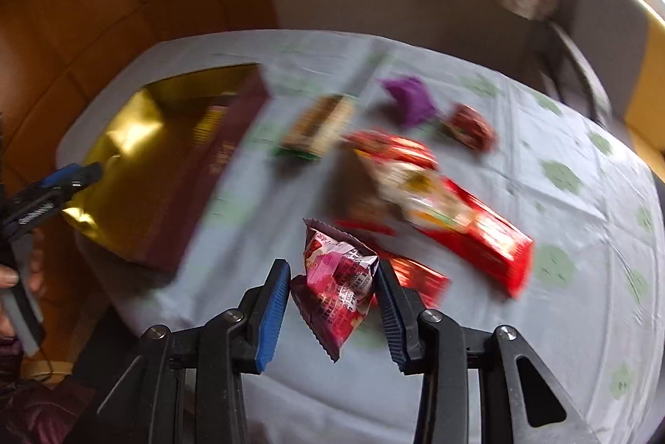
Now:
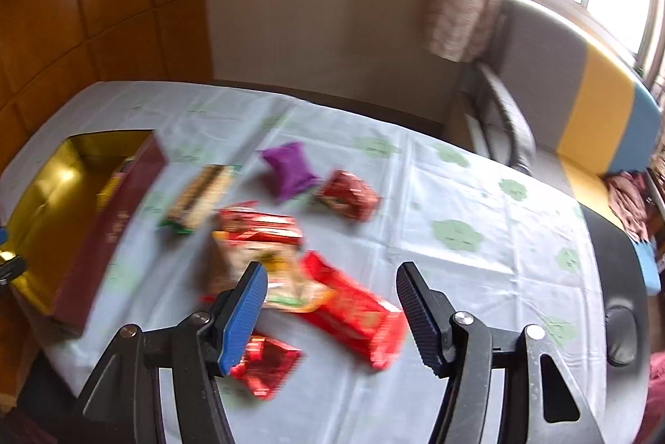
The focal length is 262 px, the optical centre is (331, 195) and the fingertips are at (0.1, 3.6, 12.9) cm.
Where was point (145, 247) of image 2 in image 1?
[256, 178]
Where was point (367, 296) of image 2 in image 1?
[503, 223]
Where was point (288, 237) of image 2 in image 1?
[427, 160]
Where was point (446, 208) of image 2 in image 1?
[550, 150]
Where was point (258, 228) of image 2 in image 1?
[399, 150]
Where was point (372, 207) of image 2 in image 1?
[491, 141]
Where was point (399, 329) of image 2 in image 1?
[529, 258]
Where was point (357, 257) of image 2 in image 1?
[484, 186]
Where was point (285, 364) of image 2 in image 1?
[432, 290]
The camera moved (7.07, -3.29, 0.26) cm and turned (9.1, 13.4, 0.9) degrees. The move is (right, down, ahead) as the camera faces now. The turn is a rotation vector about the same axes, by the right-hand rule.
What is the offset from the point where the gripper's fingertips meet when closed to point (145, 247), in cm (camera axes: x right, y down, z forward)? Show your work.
In image 1: (256, 178)
Lens distortion: too large to triangulate
Depth ≈ 22.9 cm
Right of the camera ≈ -20.2 cm
Down from the camera ≈ 5.7 cm
Offset = (right, down, depth) − fingertips = (-20.2, 5.7, 22.9) − (0.1, 3.6, 12.9) = (-20.3, 2.1, 10.0) cm
If I closed now, would that point be between the fingertips? no
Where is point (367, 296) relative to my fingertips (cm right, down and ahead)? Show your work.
In image 1: (503, 223)
Lens distortion: too large to triangulate
Depth ≈ 21.1 cm
Right of the camera ≈ 3.1 cm
Down from the camera ≈ 8.6 cm
Offset = (right, down, depth) − fingertips = (3.1, 8.6, 21.1) − (0.1, 3.6, 12.9) = (3.0, 5.0, 8.2) cm
If I closed now, would that point be between the fingertips? no
